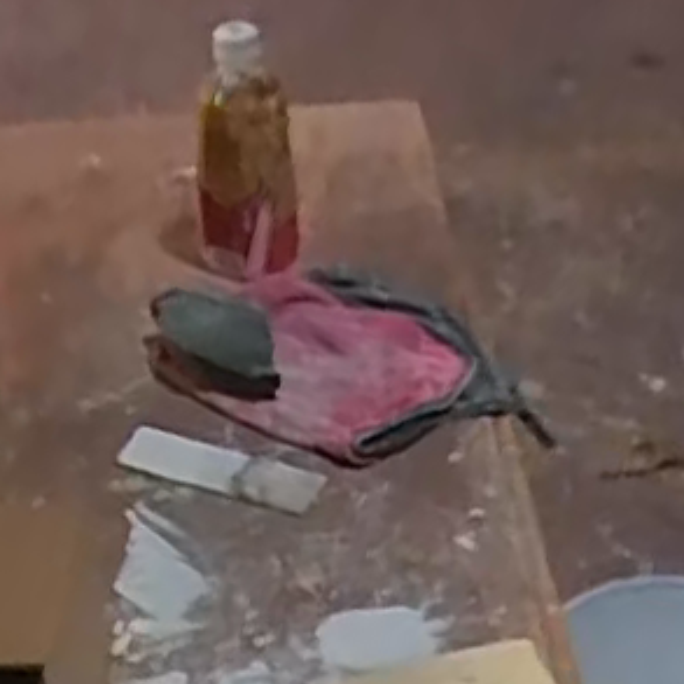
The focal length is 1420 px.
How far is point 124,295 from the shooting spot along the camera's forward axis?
3.488ft

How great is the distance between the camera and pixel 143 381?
0.966m

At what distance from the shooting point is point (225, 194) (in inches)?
41.70

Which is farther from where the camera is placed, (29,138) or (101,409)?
(29,138)

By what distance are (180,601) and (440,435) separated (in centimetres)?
20.2

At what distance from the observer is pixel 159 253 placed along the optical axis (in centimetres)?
113.8

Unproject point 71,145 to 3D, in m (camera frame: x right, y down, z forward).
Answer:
(-0.246, -0.178, 1.282)

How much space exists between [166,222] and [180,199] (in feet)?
0.097

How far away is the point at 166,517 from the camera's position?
864mm

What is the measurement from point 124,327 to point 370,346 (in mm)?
185

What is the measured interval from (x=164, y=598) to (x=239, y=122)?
14.20 inches

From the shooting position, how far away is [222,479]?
877 millimetres

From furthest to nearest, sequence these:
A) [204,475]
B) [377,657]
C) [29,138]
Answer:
[29,138]
[204,475]
[377,657]

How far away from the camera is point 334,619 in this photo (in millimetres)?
778

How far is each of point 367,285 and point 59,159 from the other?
0.396m

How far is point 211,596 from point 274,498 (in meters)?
0.087

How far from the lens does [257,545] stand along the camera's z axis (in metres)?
0.835

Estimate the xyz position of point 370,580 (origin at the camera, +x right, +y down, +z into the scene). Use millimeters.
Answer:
(16, 136, 805)

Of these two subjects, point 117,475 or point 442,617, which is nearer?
point 442,617

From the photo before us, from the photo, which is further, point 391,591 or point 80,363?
point 80,363

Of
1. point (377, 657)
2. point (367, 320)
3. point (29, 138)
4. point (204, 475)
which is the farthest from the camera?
point (29, 138)

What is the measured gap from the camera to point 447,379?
0.928m

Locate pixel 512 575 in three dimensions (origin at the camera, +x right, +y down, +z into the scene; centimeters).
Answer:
(9.5, 13.1, 80.0)
